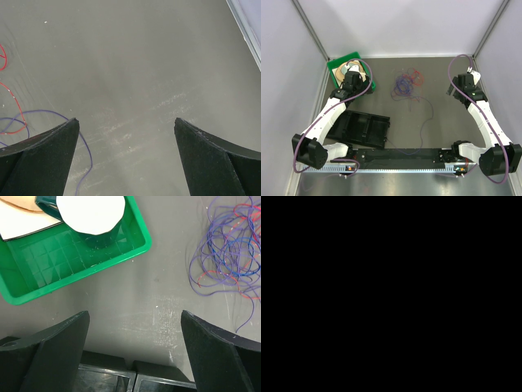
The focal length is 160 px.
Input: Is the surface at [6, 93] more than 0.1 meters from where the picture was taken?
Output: Yes.
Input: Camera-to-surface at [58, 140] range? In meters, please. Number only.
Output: 0.105
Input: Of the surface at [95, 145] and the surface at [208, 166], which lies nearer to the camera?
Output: surface at [208, 166]
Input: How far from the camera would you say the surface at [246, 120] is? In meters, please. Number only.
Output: 0.301
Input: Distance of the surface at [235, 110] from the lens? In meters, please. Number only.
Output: 0.301
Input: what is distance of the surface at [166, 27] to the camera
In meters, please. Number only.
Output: 0.298
